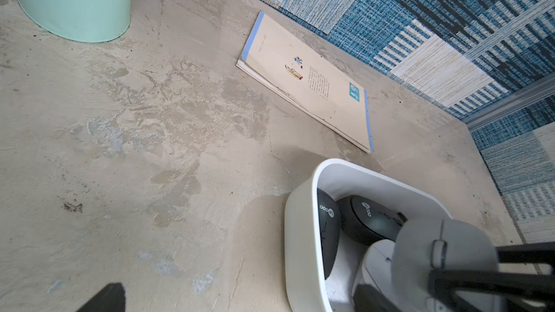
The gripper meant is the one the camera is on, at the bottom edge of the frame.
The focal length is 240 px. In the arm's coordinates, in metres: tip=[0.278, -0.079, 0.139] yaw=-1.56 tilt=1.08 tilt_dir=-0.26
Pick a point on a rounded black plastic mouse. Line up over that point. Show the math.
Rounded black plastic mouse: at (370, 223)
Spot straight below the gripper: (171, 305)
Error right in the image ≈ 0.197 m
Error up in the image ≈ 0.075 m
Image right, in the arm's axes = (cos(yaw), sin(yaw)) = (cos(-1.56), sin(-1.56)) = (0.011, -1.000)
Image up, in the arm's axes = (-sin(yaw), cos(yaw)) = (1.000, 0.011)
Move = error right × image right + error up × image up = 0.197 × (0.011, -1.000) + 0.075 × (1.000, 0.011) = (0.077, -0.196) m
Goal = tip + move = (0.278, -0.079) + (0.077, -0.196) = (0.355, -0.275) m
Distance to move = √(0.077² + (-0.196)²) = 0.211 m
Lined up already (within 0.02 m)? 0.211 ≥ 0.02, so no
